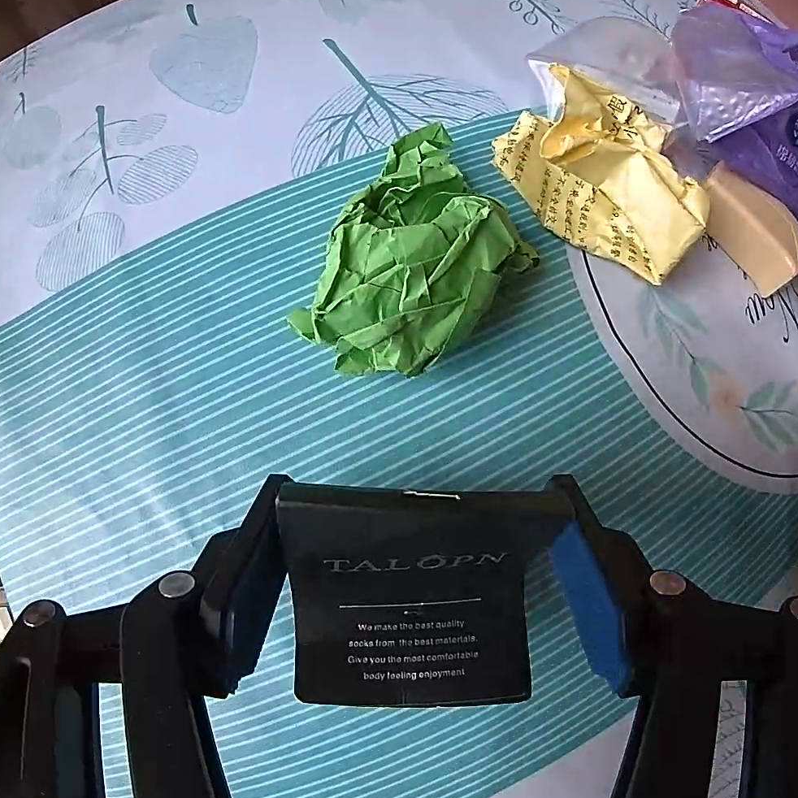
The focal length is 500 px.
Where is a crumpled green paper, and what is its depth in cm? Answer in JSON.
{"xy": [417, 266], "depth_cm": 13.2}
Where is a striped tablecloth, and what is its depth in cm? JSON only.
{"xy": [137, 393], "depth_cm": 15.1}
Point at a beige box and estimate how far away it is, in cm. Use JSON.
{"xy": [760, 231], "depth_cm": 16.6}
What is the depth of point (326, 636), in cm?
10.4
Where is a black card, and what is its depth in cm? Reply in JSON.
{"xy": [410, 607], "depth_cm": 10.8}
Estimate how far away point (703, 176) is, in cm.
17.6
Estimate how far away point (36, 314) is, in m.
0.156
